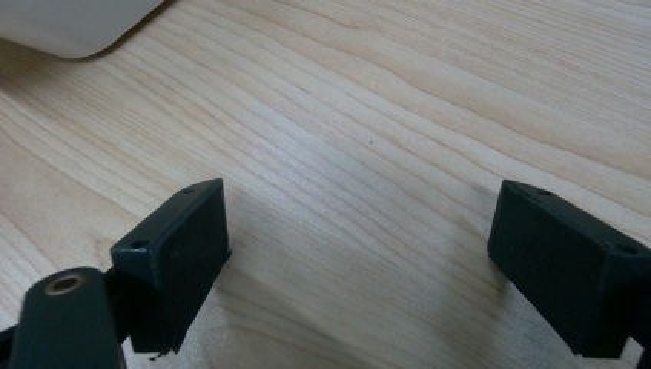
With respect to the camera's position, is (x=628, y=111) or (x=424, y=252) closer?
(x=424, y=252)

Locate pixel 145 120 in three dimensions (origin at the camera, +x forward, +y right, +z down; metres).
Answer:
(0.125, -0.068, -0.024)

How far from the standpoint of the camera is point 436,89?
0.131 meters

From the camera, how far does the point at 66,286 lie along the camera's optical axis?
0.058m

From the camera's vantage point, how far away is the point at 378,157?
0.116 m

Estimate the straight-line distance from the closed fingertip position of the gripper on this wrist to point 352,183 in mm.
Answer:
7

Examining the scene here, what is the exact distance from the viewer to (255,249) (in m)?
0.102

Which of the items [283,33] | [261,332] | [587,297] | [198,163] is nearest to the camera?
[587,297]

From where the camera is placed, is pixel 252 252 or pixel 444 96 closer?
pixel 252 252

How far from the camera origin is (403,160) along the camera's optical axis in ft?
0.380

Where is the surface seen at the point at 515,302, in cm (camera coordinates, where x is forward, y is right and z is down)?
(9.4, 5.4, 3.3)

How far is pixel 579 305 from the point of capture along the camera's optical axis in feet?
0.203

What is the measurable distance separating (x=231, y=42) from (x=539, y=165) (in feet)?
0.429

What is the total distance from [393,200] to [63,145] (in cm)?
11.9

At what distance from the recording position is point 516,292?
0.312 feet

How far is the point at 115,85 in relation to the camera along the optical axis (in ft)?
0.438

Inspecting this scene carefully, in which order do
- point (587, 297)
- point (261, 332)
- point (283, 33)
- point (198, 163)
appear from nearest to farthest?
point (587, 297), point (261, 332), point (198, 163), point (283, 33)

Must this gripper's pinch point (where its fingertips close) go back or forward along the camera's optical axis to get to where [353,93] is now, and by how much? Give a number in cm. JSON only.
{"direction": "forward", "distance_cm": 1.8}

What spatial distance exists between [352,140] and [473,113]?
0.048 m

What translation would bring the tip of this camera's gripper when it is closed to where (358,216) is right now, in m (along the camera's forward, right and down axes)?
(-0.006, 0.002, 0.004)

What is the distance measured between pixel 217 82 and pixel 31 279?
0.292 feet

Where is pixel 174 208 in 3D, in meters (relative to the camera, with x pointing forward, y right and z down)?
(0.073, -0.033, 0.005)

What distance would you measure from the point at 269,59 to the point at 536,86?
0.108 m

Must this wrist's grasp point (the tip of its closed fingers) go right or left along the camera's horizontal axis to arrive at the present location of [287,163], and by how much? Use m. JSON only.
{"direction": "left", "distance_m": 0.022}

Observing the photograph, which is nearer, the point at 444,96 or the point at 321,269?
the point at 321,269

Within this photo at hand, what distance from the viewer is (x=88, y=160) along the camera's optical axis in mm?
117
